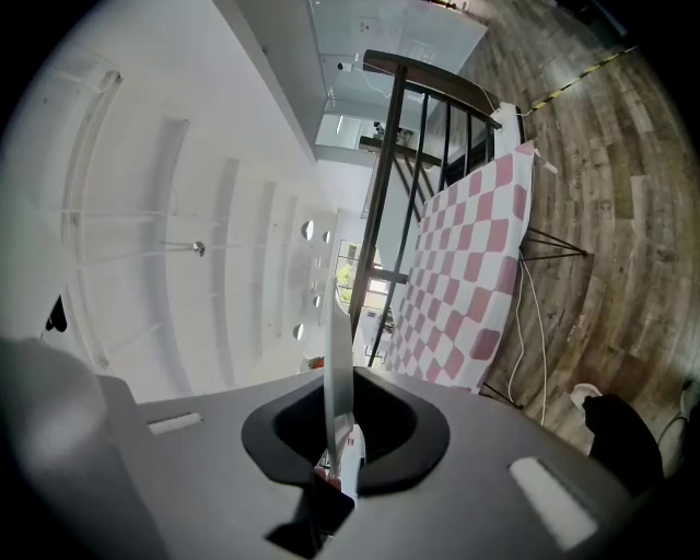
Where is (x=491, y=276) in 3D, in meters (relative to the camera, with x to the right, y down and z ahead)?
(0.339, -0.014, 0.331)

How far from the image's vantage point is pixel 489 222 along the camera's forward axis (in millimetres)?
351

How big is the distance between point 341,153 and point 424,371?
3937 mm

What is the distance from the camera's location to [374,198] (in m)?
0.89

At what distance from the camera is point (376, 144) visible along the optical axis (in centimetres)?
197.4

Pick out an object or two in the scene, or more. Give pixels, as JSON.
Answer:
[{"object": "plate", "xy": [337, 360]}]

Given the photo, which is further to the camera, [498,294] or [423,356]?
[423,356]

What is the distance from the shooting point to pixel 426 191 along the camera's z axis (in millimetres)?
2219

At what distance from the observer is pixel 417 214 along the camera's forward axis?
89.16 inches

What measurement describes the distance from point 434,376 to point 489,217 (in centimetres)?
50.6

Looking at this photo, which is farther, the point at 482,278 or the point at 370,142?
the point at 370,142

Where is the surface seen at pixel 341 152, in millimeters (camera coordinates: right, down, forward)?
(-205, -2742, 2980)

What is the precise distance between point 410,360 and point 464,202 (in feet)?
2.15

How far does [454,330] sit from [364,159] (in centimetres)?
375.2

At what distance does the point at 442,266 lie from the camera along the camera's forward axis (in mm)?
574

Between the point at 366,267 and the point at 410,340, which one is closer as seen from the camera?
the point at 410,340

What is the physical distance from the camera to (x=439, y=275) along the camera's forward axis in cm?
58.8

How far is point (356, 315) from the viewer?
1.00m
